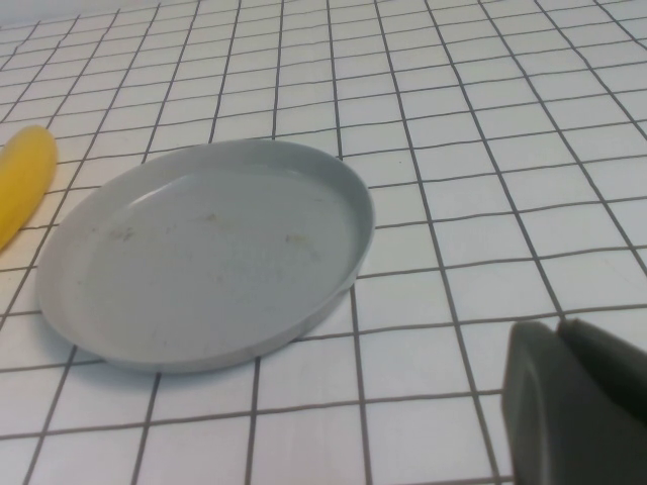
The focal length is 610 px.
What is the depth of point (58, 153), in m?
0.476
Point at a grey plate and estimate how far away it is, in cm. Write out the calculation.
Position in the image: (202, 252)
Opposite edges: (35, 286), (373, 229)
Apparent size = sqrt((373 - 35)**2 + (286 - 229)**2) = 343 px
True size ~ 18.8 cm
Distance = focal length * true size / apparent size = 610 * 18.8 / 343 = 33.4 cm
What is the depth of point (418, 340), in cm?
29.3
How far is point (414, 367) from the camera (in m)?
0.281
